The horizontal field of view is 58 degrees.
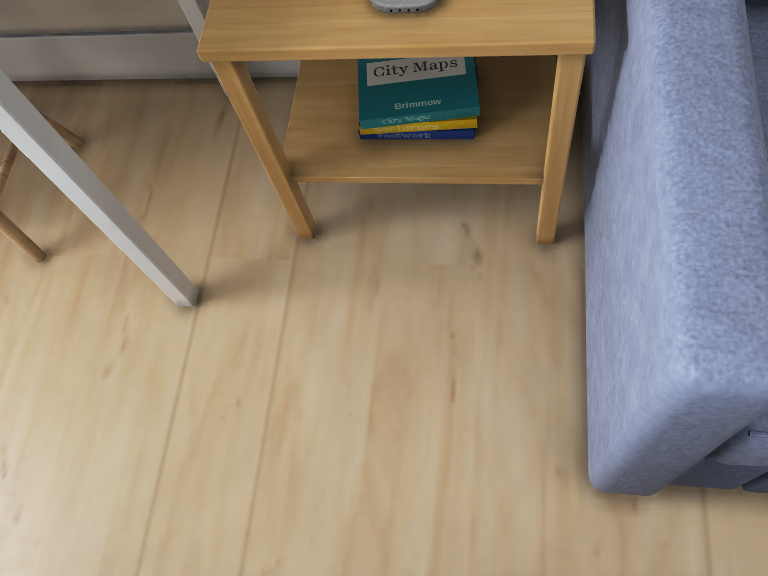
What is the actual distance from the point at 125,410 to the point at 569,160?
1.036m

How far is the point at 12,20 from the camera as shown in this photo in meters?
1.612

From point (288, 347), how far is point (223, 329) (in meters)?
0.145

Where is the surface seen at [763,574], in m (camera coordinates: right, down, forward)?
(0.599, 0.452, 1.103)

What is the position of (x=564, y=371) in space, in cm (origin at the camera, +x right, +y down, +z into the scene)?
(33.1, 15.3, 128.3)

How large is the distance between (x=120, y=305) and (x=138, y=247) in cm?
30.7

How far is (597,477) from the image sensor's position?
1.092 meters

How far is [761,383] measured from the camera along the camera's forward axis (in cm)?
61.6

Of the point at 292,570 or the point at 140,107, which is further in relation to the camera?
the point at 140,107

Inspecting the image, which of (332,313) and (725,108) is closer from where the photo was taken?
(725,108)

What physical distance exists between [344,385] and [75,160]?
0.611 m

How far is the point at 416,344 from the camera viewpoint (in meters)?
1.345

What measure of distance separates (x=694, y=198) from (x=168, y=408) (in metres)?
1.037

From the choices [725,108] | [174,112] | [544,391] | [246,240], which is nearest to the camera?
[725,108]

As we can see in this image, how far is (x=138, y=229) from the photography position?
1.210m

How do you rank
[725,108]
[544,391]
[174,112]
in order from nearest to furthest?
[725,108], [544,391], [174,112]

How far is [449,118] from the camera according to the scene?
4.031 ft

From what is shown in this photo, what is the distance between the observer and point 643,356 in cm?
75.3

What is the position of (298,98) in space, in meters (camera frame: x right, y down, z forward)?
(-0.166, -0.368, 1.359)

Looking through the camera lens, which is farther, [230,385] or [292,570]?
[230,385]

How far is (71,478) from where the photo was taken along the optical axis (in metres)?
1.326

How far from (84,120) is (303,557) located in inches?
45.96

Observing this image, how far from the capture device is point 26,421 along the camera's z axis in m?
1.389
